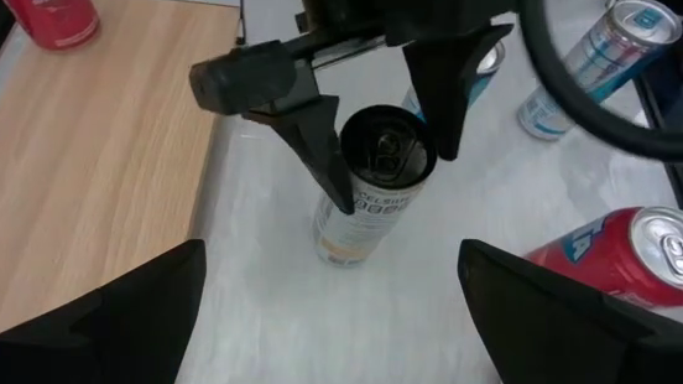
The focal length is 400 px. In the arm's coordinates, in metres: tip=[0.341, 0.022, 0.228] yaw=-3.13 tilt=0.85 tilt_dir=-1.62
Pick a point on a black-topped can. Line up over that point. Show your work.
Black-topped can: at (376, 188)
Where the gripper would land: (288, 352)
Offset right in the picture ~ 0.039 m
Offset up in the picture ~ 0.062 m
Picture right, in the arm's axes = (cos(yaw), sin(yaw)) = (cos(-3.13), sin(-3.13)) = (-1.000, -0.012)
Picture up, in the arm's axes = (-sin(yaw), cos(yaw)) = (0.012, -1.000)
Move = offset right * picture right + offset up * picture up = 0.039 * (-1.000, -0.012) + 0.062 * (0.012, -1.000) = (-0.038, -0.062) m
Goal = tip + move = (0.341, 0.022) + (-0.038, -0.062) = (0.303, -0.040) m
Distance to move = sqrt((-0.038)**2 + (-0.062)**2) = 0.073 m
Already lined up (within 0.02 m)? 0.073 >= 0.02, so no
